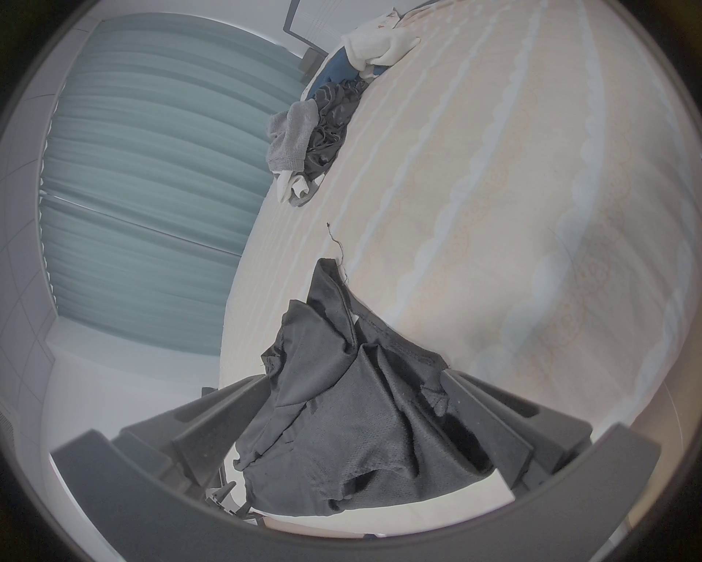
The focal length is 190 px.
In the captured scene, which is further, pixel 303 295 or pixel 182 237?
pixel 182 237

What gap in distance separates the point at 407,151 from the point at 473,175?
0.092 metres

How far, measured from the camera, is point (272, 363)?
0.849 ft

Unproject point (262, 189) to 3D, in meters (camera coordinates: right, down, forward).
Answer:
(-0.722, -0.750, 1.383)

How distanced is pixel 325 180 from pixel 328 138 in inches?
3.68

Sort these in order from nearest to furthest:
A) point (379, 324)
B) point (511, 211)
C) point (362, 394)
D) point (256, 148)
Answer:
point (511, 211), point (362, 394), point (379, 324), point (256, 148)

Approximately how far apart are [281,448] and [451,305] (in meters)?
0.295

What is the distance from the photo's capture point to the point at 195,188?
1.151 metres

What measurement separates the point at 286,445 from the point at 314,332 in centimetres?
17.5

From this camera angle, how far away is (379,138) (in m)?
0.225

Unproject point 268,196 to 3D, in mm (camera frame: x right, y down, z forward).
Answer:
(-468, -481, 978)

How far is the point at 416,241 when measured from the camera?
14.3cm

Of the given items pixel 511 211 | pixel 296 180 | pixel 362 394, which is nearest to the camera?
pixel 511 211

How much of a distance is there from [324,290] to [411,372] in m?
0.130

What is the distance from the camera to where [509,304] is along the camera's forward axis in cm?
8.2

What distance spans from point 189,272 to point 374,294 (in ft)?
6.704

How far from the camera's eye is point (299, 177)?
0.334 meters

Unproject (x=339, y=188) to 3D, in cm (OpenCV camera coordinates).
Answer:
(-1.7, -14.1, 27.3)

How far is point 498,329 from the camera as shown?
8.3 centimetres

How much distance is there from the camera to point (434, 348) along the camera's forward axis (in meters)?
0.110

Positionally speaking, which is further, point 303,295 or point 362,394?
point 303,295

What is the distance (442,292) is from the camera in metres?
0.116

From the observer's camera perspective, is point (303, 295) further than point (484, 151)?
Yes
